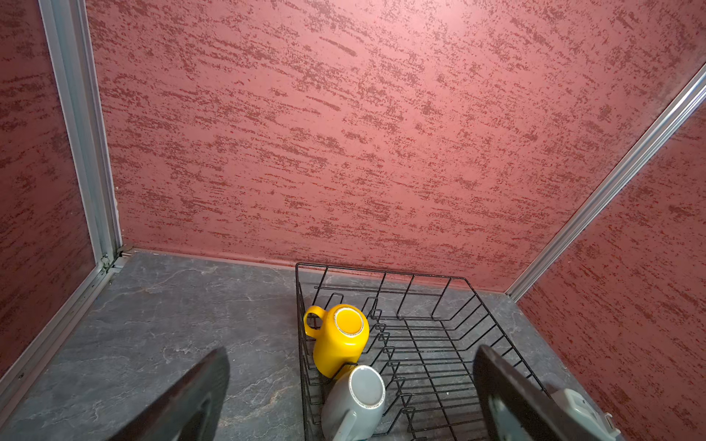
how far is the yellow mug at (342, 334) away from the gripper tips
~319 millimetres.
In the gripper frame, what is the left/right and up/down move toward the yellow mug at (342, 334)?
Left: 13 millimetres and down: 241 millimetres.
